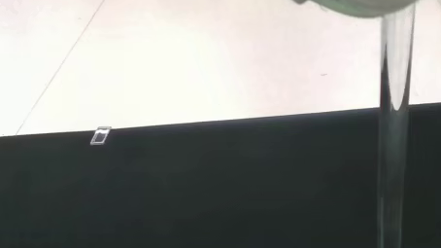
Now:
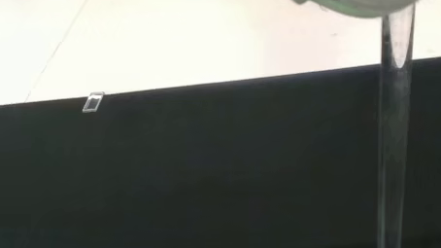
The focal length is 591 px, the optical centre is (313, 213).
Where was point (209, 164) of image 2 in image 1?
[211, 196]
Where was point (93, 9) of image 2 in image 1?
[89, 43]
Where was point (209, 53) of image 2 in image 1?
[202, 89]
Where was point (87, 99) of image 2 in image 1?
[95, 133]
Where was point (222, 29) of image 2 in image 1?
[216, 67]
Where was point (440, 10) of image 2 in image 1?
[425, 55]
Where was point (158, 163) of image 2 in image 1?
[163, 194]
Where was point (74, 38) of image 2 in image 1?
[69, 71]
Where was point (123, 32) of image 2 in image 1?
[118, 67]
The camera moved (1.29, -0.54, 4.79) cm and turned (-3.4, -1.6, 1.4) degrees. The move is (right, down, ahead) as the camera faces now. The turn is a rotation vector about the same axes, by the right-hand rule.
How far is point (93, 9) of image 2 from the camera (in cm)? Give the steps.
Match in image 1: (89, 43)
Lens distortion: small
Without the rotation = (89, 43) rotated by (3.4, 1.6, -1.4) degrees = (99, 12)
Shift in x = 99 - 93 = 6 px, too small to triangulate
Depth ≈ 325.3 cm
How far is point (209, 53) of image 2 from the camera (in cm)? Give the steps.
Match in image 1: (202, 89)
Lens distortion: small
Without the rotation = (202, 89) rotated by (3.4, 1.6, -1.4) degrees = (214, 55)
Shift in x = 214 - 209 = 5 px, too small to triangulate
Depth ≈ 270.1 cm
